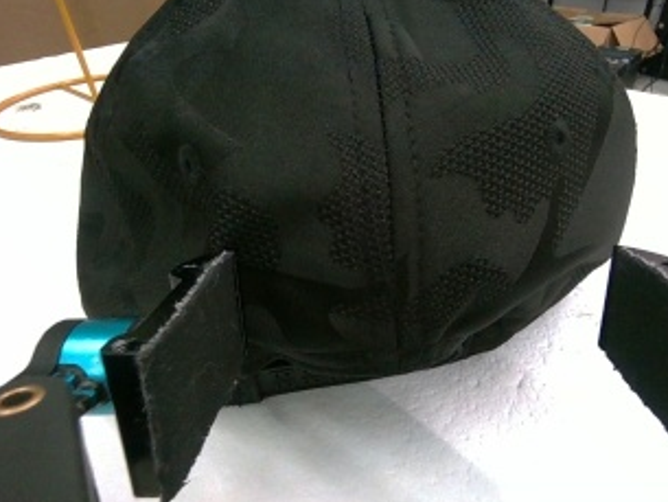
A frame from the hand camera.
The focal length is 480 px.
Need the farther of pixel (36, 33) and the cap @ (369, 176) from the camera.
Pixel (36, 33) is farther.
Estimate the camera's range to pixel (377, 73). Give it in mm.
It's 96 millimetres away.
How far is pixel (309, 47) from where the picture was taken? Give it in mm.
It's roughly 101 millimetres from the lens.
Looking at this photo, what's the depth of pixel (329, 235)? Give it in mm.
Estimated at 97 millimetres.
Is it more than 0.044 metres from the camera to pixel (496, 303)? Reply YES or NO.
YES
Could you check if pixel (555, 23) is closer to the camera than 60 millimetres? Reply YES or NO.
NO
